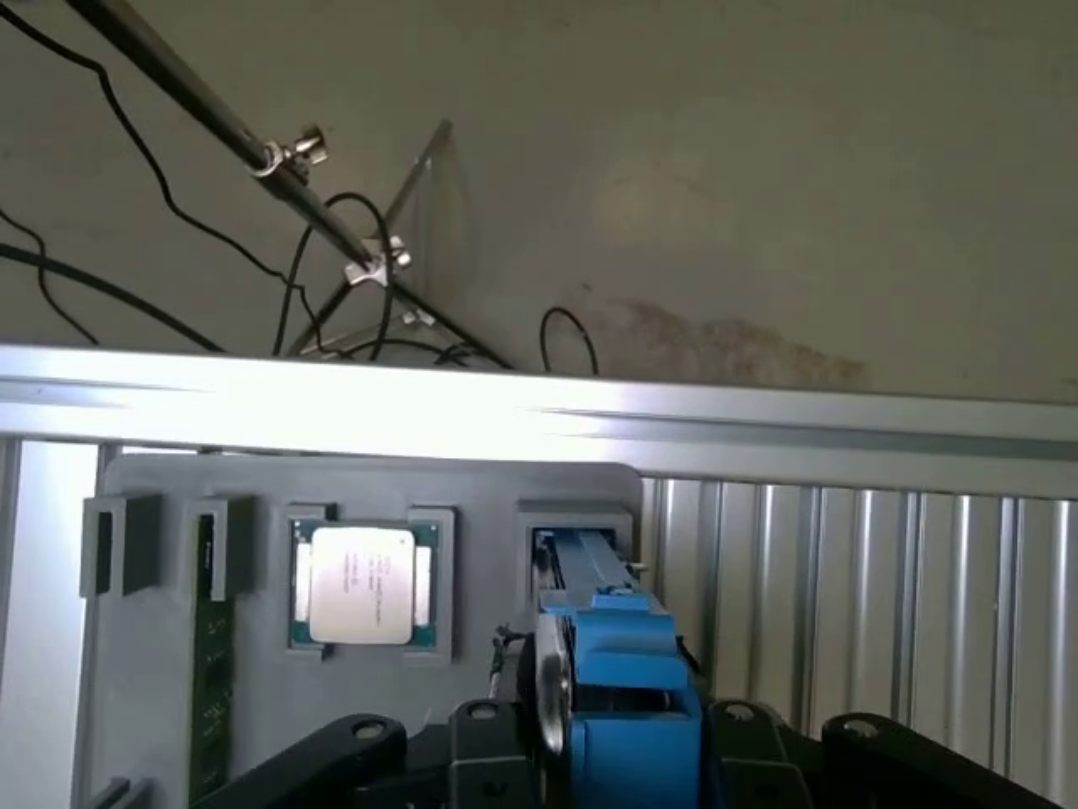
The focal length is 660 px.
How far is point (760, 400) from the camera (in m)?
0.26
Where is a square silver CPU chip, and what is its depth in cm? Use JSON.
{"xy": [361, 594], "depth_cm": 23.7}
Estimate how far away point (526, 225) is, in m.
1.11
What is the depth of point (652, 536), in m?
0.26
